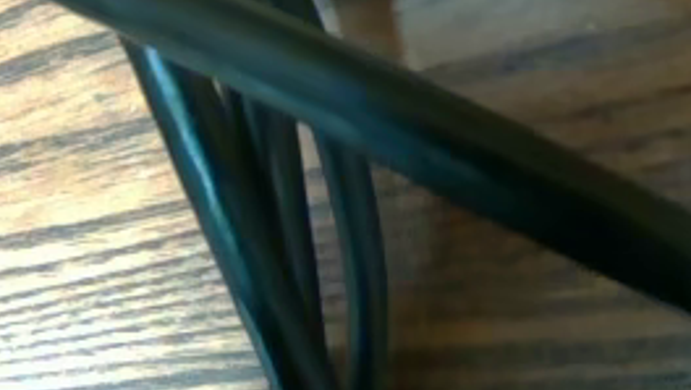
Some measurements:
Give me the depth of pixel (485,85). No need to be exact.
7 centimetres
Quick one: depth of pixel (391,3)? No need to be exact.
7 centimetres
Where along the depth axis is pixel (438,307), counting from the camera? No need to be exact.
9 centimetres
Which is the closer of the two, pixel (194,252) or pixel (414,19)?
pixel (414,19)
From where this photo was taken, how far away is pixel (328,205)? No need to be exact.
8 centimetres
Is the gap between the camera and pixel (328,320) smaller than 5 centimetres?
no
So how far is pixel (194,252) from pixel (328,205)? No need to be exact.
2 centimetres
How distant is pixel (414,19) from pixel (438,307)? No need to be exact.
3 centimetres
